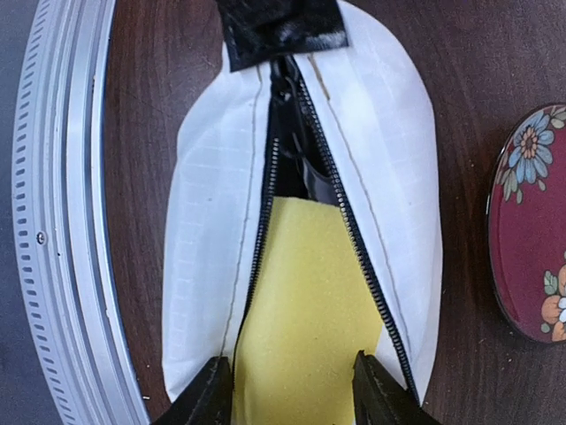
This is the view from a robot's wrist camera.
Assuming x increases rightward, does the red plate at x=527, y=199 have a larger x-coordinate than the image's centre pixel? Yes
Suppose the red plate at x=527, y=199 gets bumped rightward in the photo. Does that move it toward the centre? No
